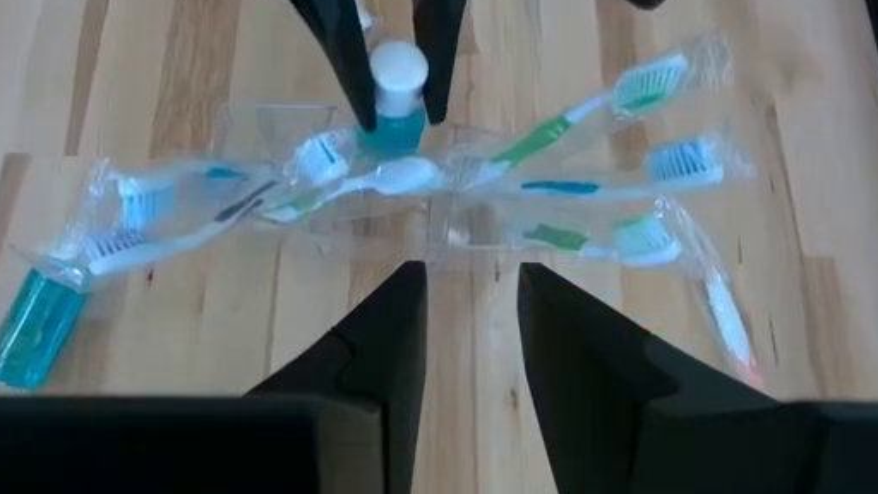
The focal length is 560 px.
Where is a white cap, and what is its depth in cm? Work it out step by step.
Location: (398, 64)
Edge pixels: (399, 42), (399, 117)
Apparent span = 117 - 42 = 75 px
Actual span ≈ 2.7 cm
Depth = focal length · actual span / apparent span = 560 · 2.7 / 75 = 20.2 cm
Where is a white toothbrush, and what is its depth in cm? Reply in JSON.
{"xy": [407, 175], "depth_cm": 19.8}
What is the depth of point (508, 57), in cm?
39.8
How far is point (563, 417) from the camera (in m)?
0.080
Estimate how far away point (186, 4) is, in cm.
38.6
